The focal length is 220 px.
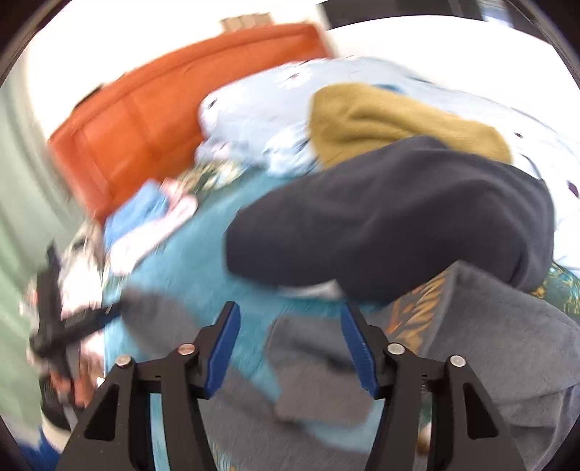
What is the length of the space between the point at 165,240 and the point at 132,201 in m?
0.192

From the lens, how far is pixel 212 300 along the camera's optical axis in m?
0.283

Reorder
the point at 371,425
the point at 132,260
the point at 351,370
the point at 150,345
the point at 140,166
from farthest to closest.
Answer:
1. the point at 140,166
2. the point at 132,260
3. the point at 150,345
4. the point at 351,370
5. the point at 371,425

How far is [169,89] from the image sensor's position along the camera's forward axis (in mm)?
725

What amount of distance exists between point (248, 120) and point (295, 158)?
0.282 m

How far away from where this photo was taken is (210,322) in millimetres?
256

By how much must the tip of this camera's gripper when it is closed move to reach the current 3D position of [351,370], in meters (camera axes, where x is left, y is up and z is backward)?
(-0.052, -0.068, -0.039)

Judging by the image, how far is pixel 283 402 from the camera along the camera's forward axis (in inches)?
6.54

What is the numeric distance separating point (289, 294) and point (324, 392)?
0.118m

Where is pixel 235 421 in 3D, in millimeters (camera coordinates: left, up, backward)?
(52, -164, -162)

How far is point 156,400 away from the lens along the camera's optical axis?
0.619 feet

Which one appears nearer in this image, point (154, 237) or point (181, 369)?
point (181, 369)

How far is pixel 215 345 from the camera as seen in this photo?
0.079 meters

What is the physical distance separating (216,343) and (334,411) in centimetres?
13.6

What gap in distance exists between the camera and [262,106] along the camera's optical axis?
2.117ft

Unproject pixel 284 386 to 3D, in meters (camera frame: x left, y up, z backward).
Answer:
(0.005, -0.125, -0.177)

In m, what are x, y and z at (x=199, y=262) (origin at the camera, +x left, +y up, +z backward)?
(0.154, -0.021, -0.358)

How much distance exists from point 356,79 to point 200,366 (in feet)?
3.796

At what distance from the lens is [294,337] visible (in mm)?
204

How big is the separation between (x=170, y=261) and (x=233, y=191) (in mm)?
222

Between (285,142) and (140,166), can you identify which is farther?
(140,166)

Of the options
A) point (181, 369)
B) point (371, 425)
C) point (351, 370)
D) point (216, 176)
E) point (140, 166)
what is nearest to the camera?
point (181, 369)

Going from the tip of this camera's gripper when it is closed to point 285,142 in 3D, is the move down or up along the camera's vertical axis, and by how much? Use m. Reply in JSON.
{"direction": "up", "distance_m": 0.285}

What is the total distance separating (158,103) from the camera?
0.721 m

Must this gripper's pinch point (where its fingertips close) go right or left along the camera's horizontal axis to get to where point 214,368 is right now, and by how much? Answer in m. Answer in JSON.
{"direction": "left", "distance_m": 0.029}

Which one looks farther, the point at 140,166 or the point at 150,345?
the point at 140,166

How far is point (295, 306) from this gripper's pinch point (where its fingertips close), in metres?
0.112
